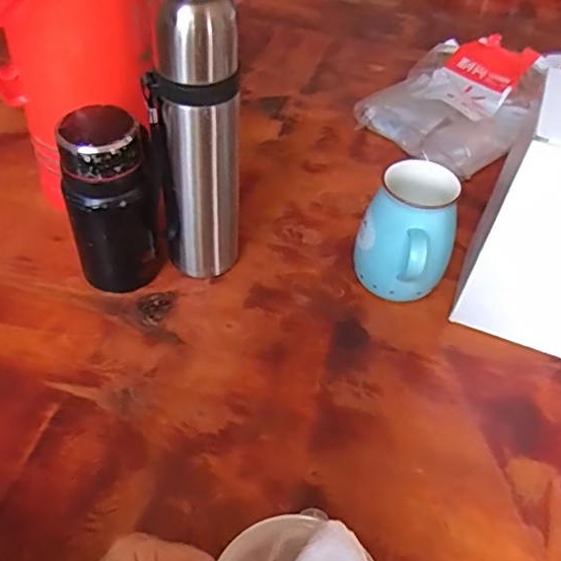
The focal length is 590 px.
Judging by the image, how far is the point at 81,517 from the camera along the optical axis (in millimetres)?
403

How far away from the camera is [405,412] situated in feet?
1.563

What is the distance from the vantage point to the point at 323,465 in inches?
17.32

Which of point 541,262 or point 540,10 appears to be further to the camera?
point 540,10

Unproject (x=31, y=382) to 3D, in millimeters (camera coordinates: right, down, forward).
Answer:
(-203, 84, 472)

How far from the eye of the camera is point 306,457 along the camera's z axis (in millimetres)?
444

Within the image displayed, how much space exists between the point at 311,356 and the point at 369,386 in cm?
5.4

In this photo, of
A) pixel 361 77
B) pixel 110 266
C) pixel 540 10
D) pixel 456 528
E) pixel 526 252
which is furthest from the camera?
pixel 540 10

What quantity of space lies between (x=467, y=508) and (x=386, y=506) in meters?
0.058

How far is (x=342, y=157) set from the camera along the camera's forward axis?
0.704m

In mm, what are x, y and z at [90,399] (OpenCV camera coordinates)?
(-152, 95, 465)

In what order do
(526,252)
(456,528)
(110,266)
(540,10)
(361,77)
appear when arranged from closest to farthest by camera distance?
(456,528), (526,252), (110,266), (361,77), (540,10)

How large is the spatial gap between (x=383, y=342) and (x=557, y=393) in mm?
148

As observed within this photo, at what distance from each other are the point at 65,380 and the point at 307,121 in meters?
0.447

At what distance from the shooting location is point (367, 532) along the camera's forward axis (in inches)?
16.24

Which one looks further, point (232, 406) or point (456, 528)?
point (232, 406)

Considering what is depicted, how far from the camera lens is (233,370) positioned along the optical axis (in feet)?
1.609

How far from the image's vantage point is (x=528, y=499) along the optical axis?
437 millimetres

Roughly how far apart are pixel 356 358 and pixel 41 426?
26.1cm

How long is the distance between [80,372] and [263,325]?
16.0 centimetres

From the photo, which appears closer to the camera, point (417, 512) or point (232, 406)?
point (417, 512)

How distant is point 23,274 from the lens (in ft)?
1.797

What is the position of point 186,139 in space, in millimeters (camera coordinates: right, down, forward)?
(-73, -109, 453)
